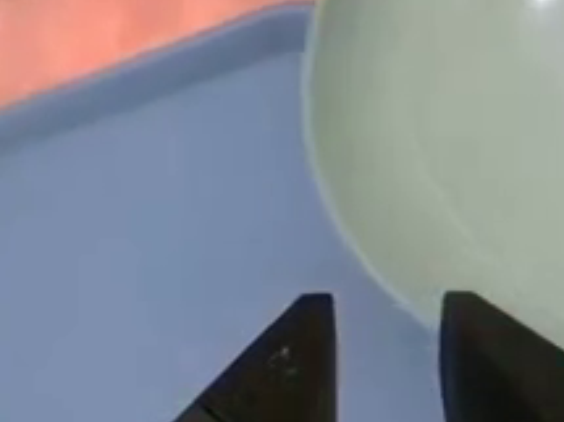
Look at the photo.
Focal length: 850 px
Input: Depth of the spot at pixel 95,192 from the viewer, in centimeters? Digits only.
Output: 50.1
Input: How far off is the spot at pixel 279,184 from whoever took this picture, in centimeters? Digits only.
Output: 45.3
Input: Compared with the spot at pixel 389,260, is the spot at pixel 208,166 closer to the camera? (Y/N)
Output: N
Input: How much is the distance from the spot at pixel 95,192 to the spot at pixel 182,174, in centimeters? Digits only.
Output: 5.7
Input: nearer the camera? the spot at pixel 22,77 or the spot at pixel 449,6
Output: spot at pixel 449,6
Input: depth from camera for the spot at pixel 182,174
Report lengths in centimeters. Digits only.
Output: 48.3
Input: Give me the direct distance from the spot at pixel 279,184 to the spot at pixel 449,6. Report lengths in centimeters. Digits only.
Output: 15.2
